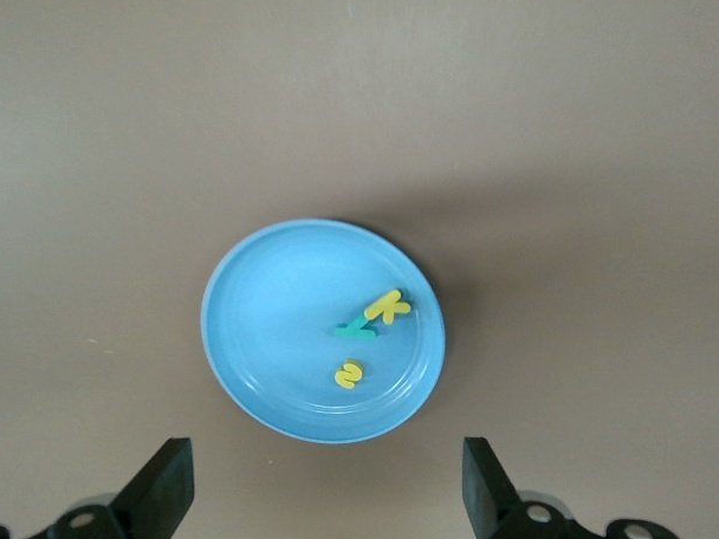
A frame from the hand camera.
In terms of distance to the camera, between the blue plate near column 248, row 342 and the point at column 376, row 43 the larger belongs to the blue plate near column 248, row 342.
Along the camera's viewing axis, the point at column 583, row 56 is 309 millimeters out.
The extra depth of the point at column 382, row 232 over the point at column 498, row 489 is 245 millimeters.
The segment joining the point at column 382, row 232 and the point at column 583, row 56 has a length of 184 millimeters.
Of the point at column 71, row 406 and the point at column 225, row 259, the one nearer the lens is the point at column 225, row 259.
The distance between the lens and the point at column 665, row 6 is 296 millimeters.
